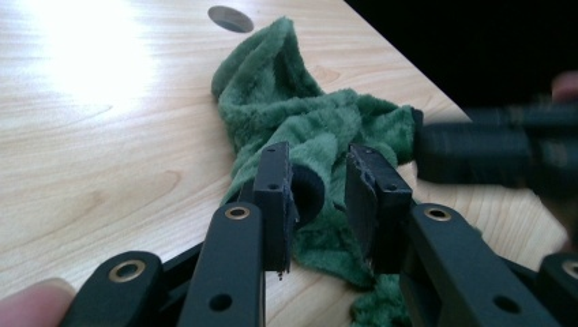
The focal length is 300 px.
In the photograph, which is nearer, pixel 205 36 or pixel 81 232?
pixel 81 232

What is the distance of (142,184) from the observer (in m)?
0.165

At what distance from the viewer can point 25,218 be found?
0.439 feet

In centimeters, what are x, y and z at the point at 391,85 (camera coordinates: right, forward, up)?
(12.8, 36.8, 9.8)

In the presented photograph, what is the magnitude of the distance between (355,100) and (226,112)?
0.085 metres

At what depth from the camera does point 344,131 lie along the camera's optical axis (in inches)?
7.18

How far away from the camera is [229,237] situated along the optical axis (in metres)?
0.064

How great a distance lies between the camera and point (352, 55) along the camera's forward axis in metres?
0.377

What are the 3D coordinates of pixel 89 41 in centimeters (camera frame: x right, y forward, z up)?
(-14.7, 21.5, 9.0)

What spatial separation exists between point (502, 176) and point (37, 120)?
0.752 ft

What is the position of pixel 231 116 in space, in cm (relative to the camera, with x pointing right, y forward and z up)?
(-3.8, 19.2, 3.1)

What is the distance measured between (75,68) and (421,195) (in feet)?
0.917

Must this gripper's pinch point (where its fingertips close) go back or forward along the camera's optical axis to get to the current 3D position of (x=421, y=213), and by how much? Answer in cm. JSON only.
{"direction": "back", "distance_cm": 4.0}

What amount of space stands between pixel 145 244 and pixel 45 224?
4.4 cm

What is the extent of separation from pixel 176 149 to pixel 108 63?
0.087 metres

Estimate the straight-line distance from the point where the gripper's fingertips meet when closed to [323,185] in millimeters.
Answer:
16

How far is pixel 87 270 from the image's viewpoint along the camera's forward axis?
0.131 m

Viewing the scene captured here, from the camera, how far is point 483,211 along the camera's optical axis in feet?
0.915

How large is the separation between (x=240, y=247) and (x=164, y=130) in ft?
0.509

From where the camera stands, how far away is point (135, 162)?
171 mm

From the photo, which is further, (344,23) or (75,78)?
(344,23)

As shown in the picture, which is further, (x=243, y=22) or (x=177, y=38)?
(x=243, y=22)

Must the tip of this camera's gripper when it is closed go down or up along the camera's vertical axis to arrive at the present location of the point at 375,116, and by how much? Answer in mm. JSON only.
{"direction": "up", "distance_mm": 34}

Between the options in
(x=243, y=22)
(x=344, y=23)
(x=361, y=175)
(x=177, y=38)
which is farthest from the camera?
(x=344, y=23)

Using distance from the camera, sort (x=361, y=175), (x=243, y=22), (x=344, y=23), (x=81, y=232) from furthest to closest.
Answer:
(x=344, y=23)
(x=243, y=22)
(x=81, y=232)
(x=361, y=175)

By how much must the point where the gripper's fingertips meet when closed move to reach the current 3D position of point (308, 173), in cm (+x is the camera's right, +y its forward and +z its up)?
(-0.2, 0.9, -0.2)

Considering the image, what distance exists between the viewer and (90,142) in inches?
6.62
